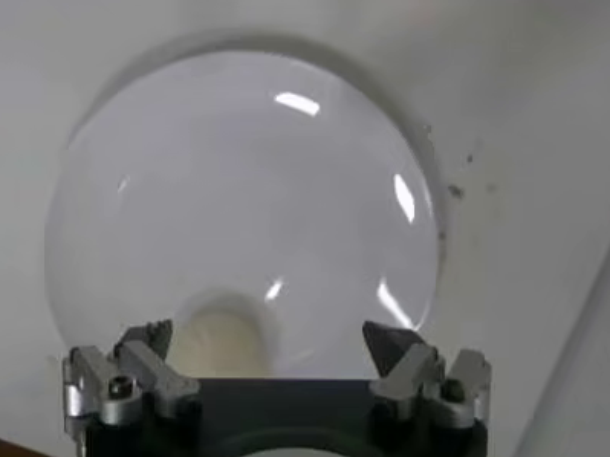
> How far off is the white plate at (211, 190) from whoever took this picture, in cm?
The white plate at (211, 190) sits about 39.8 cm away.
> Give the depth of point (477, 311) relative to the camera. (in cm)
It's 45.2 cm away.
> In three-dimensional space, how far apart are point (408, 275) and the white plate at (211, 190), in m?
Straight line: 0.175 m.
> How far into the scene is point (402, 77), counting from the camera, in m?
I'd estimate 0.415 m.
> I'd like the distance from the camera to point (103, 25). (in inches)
The depth is 14.7 in.
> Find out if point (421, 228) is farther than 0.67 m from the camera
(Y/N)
N.
